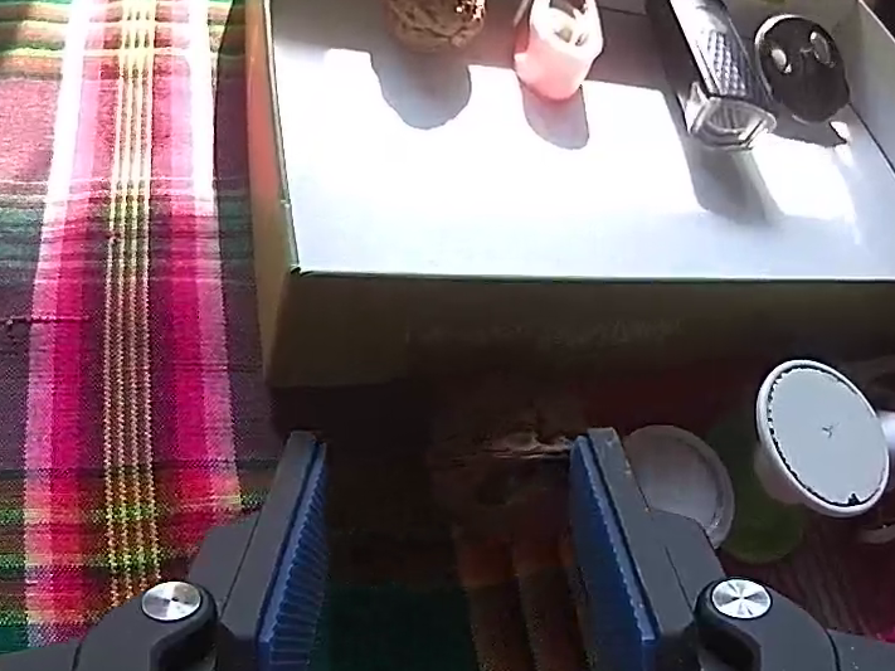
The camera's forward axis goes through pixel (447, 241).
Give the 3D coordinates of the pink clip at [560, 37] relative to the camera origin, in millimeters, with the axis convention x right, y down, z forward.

[33, -64, 223]

